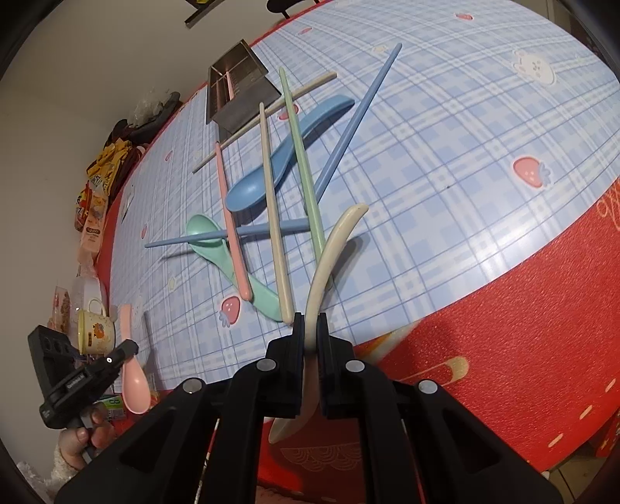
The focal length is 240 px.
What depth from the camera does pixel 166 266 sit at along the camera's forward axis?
10.79 inches

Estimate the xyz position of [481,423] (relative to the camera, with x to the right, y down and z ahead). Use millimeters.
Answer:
(51, 49, 43)

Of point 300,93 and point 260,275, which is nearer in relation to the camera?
point 260,275

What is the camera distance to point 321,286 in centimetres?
11.5

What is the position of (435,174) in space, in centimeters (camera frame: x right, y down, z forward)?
(8.3, -5.5, 13.4)

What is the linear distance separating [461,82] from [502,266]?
0.523ft

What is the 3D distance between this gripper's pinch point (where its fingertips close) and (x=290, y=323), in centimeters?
2.1

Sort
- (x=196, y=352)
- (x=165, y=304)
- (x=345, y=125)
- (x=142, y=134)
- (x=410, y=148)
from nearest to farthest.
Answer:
(x=410, y=148), (x=345, y=125), (x=196, y=352), (x=165, y=304), (x=142, y=134)

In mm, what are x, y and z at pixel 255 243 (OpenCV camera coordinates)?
(-45, -12, 198)

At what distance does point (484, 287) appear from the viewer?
0.106 m

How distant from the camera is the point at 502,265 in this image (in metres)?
0.102

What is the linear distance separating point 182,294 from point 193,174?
0.171 metres

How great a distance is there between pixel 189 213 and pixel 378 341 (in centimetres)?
26.0

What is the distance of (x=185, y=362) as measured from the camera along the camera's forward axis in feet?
0.711

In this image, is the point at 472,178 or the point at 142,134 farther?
the point at 142,134

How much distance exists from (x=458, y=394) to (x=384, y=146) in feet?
0.564

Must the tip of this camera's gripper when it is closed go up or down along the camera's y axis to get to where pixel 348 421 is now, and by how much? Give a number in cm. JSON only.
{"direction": "down", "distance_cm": 6.7}

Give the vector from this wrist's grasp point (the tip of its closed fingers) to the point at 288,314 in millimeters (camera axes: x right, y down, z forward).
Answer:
(-14, -1, 18)

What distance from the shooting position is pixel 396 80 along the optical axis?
0.164m

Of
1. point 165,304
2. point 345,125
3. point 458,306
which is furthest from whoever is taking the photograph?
point 165,304

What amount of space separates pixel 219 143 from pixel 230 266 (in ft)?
0.593

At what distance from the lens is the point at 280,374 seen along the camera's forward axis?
0.253 ft

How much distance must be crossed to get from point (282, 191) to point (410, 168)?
4.16 inches

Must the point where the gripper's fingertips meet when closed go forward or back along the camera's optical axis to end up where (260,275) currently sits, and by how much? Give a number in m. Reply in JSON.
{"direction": "forward", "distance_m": 0.057}

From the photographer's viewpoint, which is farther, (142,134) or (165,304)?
(142,134)

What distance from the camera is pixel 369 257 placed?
146mm

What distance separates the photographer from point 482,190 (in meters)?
0.115
